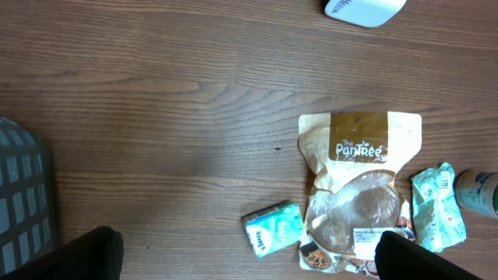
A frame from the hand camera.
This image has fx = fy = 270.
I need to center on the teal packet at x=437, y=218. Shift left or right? right
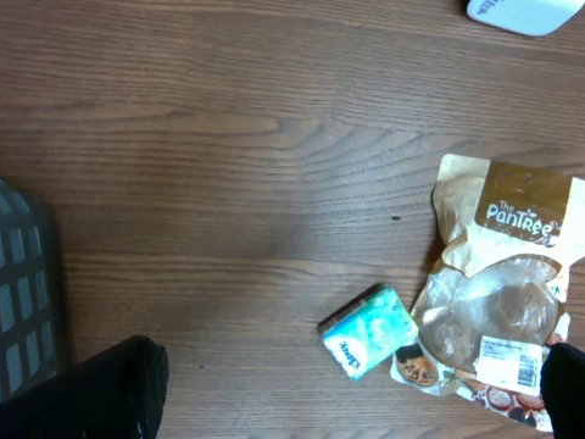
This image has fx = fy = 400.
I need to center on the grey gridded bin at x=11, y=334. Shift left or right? left
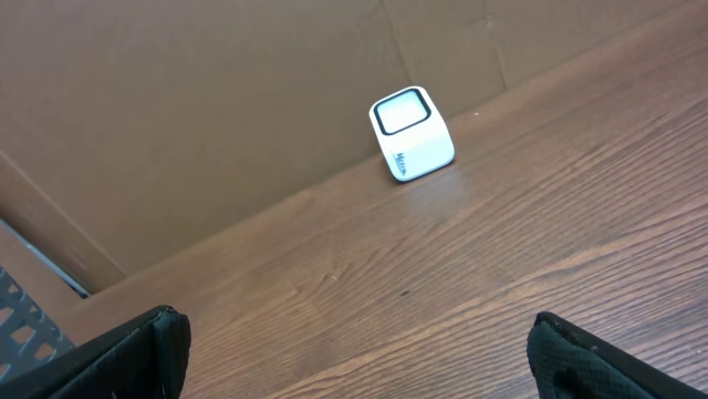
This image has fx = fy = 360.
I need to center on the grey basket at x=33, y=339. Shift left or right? left
